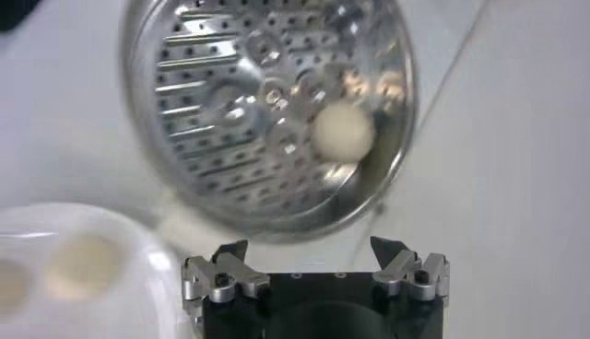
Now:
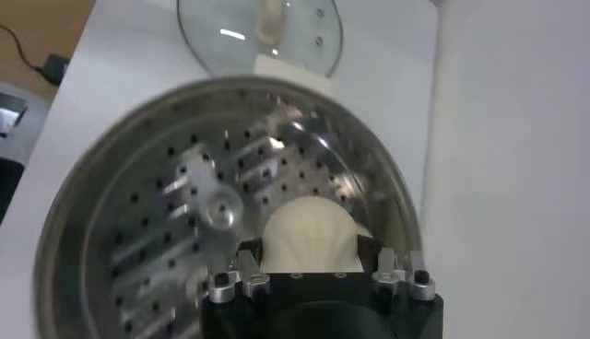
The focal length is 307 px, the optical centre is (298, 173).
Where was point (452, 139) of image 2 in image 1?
[453, 105]
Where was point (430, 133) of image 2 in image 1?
[436, 95]
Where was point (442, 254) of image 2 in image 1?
[409, 192]
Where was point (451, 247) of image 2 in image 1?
[418, 187]
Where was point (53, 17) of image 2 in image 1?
out of view
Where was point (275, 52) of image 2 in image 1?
out of view
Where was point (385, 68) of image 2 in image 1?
[423, 22]
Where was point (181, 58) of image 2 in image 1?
out of view
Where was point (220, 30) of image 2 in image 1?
out of view
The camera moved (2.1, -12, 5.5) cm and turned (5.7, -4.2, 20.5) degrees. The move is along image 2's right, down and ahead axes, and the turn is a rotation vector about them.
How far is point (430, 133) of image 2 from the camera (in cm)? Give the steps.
In image 1: (436, 95)
Lens distortion: small
Without the rotation = (436, 95) rotated by (-5.7, 4.2, -20.5) degrees = (428, 77)
Parallax in y = 77 - 133 = -56 px
Pixels from centre = 77 - 173 = -96 px
Depth = (focal length × move down - pixels from centre × move ahead) / parallax = (307 × (-12) - (-96) × 5.5) / (-56) = (-3684 - (-528)) / (-56) = -3156 / (-56) = 56.4 cm
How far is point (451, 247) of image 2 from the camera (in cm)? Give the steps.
In image 1: (418, 187)
Lens distortion: small
Without the rotation = (418, 187) rotated by (-5.7, 4.2, -20.5) degrees = (447, 169)
Parallax in y = 169 - 247 = -78 px
Pixels from centre = 169 - 173 = -4 px
Depth = (focal length × move down - pixels from centre × move ahead) / parallax = (307 × (-12) - (-4) × 5.5) / (-78) = (-3684 - (-22)) / (-78) = -3662 / (-78) = 46.9 cm
